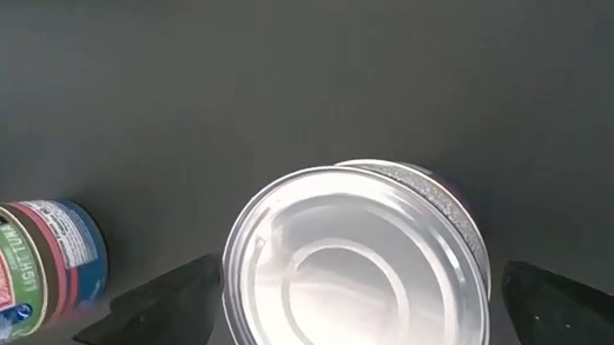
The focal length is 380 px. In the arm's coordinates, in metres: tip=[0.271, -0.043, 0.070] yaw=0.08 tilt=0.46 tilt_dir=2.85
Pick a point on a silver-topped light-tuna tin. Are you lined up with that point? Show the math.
Silver-topped light-tuna tin: pixel (358, 273)
Where the gripper would land: (365, 270)
Error right in the image ≈ -0.002 m
Error up in the image ≈ -0.001 m
Image right, in the arm's axes = (cos(yaw), sin(yaw)) = (cos(0.08), sin(0.08)) = (0.997, 0.080)
Image up, in the arm's axes = (-sin(yaw), cos(yaw)) = (-0.080, 0.997)
Move = error right × image right + error up × image up = -0.002 × (0.997, 0.080) + (-0.001) × (-0.080, 0.997) = (-0.002, -0.001) m
New position = tip + move = (0.271, -0.043) + (-0.002, -0.001) = (0.269, -0.044) m
Length of the move = √((-0.002)² + (-0.001)²) = 0.002 m
Lined up (within 0.02 m)? 0.002 < 0.02, so yes
